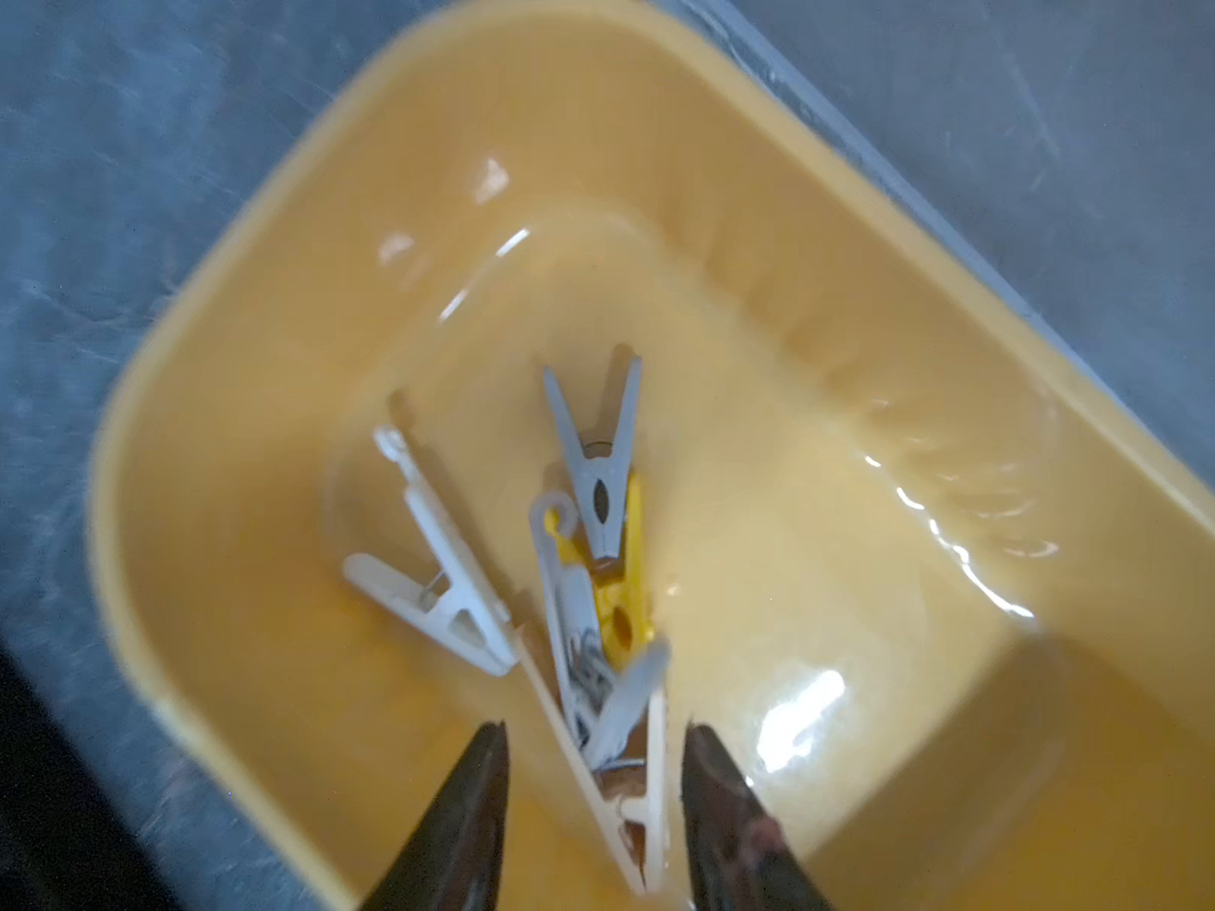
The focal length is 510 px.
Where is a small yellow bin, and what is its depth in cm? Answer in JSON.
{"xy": [768, 316], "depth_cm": 14.7}
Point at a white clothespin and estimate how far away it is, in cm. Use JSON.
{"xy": [657, 790], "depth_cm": 14.7}
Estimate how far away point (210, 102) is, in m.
0.179
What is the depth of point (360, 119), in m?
0.103
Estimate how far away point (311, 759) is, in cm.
11.3
